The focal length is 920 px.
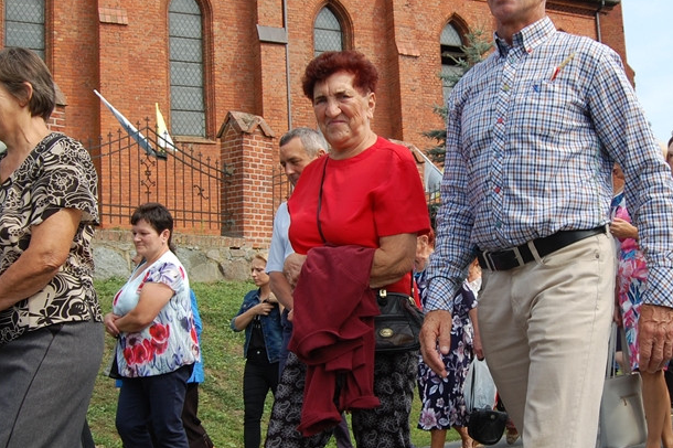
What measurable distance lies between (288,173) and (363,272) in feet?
7.24

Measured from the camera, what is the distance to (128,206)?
58.6 feet

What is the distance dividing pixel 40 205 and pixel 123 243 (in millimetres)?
12452

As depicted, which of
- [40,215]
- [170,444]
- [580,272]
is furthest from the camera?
[170,444]

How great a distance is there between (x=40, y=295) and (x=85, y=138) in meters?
24.7

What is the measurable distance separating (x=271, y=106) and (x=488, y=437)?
80.5 ft

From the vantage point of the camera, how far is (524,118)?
3171mm

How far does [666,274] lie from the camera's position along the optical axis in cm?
296

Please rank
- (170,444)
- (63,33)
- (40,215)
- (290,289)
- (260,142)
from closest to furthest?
(40,215) < (290,289) < (170,444) < (260,142) < (63,33)

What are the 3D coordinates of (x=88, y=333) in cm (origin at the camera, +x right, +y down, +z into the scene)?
(-94, 42, 363)

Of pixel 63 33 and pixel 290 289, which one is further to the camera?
pixel 63 33

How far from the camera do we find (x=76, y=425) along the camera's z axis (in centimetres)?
356

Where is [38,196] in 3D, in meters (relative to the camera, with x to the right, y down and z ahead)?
(-1.11, -0.10, 3.57)

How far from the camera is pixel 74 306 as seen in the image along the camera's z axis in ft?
11.8

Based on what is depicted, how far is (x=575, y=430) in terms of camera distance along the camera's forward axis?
288 cm

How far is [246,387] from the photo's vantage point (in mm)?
7615

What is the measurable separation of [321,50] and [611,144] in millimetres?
27921

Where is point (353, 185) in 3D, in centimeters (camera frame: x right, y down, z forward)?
(7, -15, 370)

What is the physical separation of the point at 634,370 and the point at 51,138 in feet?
14.4

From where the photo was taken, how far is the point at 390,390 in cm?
366

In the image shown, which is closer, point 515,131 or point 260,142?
point 515,131

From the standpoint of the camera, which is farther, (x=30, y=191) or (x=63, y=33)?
(x=63, y=33)

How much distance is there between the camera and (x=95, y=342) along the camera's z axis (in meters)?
3.66
